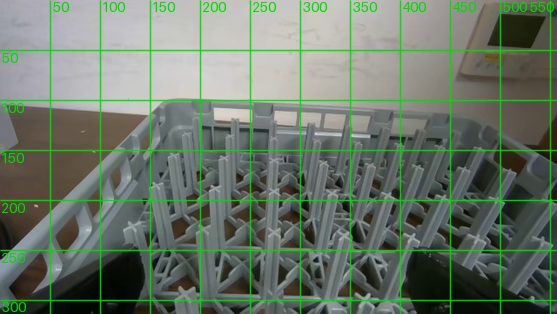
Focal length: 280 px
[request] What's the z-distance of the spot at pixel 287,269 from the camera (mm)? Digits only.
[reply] 280
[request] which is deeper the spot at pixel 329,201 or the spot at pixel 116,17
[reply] spot at pixel 116,17
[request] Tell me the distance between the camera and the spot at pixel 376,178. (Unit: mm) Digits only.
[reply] 435
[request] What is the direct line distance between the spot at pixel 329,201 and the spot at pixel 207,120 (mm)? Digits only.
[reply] 258
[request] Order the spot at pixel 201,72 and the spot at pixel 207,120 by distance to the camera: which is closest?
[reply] spot at pixel 207,120
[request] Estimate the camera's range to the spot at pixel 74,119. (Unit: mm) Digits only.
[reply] 584
